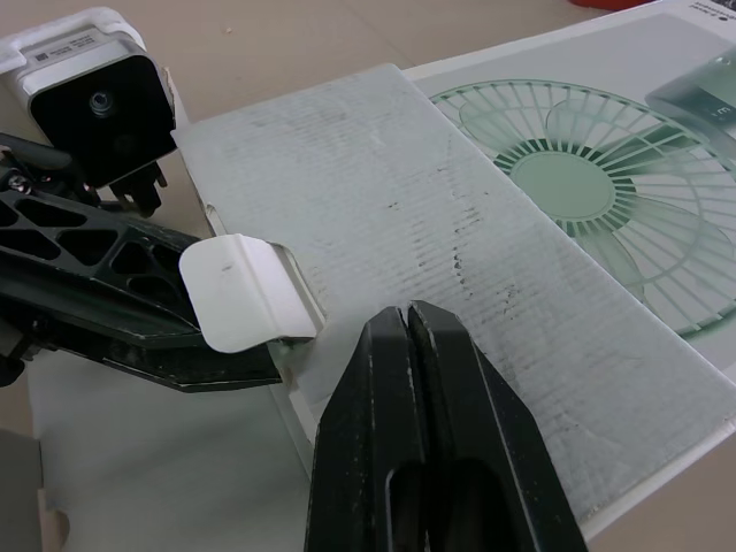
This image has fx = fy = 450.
Tell me whether pixel 708,22 is closer to the camera than pixel 564,455. Write 1 for yes and 0 for no. -> 0
Tell me whether pixel 71,445 is closer to the camera than pixel 484,398. Write 1 for yes and 0 for no. -> 0
Tell me whether pixel 370,235 is closer to the camera than pixel 396,101. Write 1 for yes and 0 for no. -> 1
How far is pixel 583,76 from me, looking through this camera in centimetres? Roughly is fine. Spell it out. -> seventeen centimetres
How far off is pixel 370,235 from pixel 484,398 in centimetres? Roughly is fine. Spell it out. -> six centimetres
Measure pixel 564,455 to pixel 71,445, straight line. In centimetres, please. Roughly is fine. Spell it out. -> seventeen centimetres
